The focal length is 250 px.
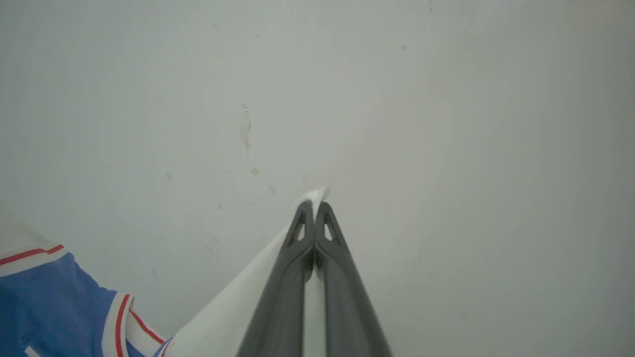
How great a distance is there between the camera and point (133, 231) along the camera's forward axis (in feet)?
1.624

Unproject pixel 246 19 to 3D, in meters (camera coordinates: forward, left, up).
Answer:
(0.452, 0.129, 0.296)

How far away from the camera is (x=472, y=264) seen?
413mm

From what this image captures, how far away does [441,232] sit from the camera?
1.377 feet

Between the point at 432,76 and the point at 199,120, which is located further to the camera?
the point at 199,120

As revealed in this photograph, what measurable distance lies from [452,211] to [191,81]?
1.747 feet

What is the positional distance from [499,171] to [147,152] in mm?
652

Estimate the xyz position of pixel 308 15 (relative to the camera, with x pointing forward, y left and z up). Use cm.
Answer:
(43.3, 1.2, 29.1)

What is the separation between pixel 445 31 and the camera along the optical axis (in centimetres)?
40.1

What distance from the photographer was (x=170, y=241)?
484 mm

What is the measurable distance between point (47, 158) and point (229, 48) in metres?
0.478

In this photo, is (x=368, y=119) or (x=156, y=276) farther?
(x=156, y=276)

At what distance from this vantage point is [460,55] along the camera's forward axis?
402mm

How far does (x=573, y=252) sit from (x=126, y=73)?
885mm

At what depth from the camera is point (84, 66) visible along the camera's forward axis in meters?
0.489

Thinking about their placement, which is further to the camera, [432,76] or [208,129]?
[208,129]

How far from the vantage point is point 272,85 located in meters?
0.448

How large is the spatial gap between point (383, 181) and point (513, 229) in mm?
233

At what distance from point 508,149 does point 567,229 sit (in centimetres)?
16.8

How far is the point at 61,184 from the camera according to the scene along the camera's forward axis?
512mm

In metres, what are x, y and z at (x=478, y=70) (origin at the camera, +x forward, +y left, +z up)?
(0.400, -0.273, 0.179)
